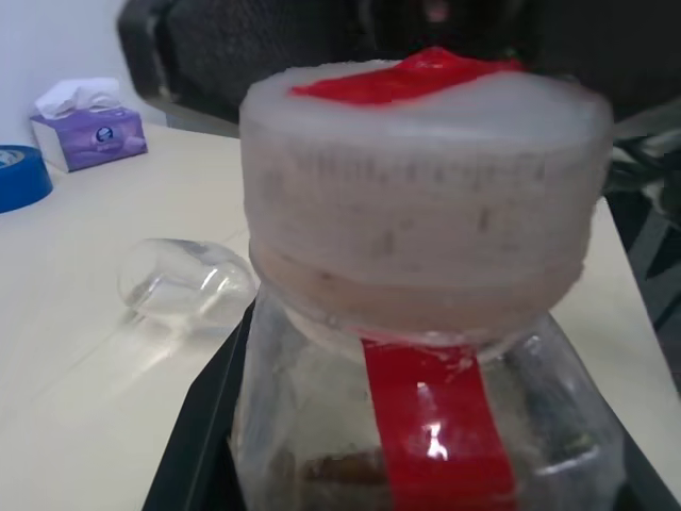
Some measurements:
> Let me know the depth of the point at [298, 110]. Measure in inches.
2.3 in
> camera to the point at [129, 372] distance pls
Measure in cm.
26.5 cm
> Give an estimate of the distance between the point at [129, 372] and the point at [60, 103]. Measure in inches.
18.4 in
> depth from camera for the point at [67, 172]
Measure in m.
0.552 m
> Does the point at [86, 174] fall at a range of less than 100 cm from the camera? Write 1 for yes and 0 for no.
1
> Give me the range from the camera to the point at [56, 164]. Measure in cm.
56.3 cm
